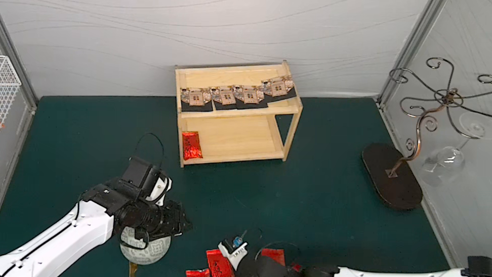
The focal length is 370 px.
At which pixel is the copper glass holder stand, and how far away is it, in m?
(394, 174), 1.026 m
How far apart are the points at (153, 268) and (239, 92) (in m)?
0.48
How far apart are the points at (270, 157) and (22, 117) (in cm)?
81.0
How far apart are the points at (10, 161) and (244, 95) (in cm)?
74.3
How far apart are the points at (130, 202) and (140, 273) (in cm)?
32.5
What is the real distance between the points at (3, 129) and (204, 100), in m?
0.46
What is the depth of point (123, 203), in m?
0.60
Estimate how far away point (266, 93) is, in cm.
96.2
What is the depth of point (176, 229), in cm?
73.4
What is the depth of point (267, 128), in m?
1.15
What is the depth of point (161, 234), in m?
0.73
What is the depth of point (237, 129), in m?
1.13
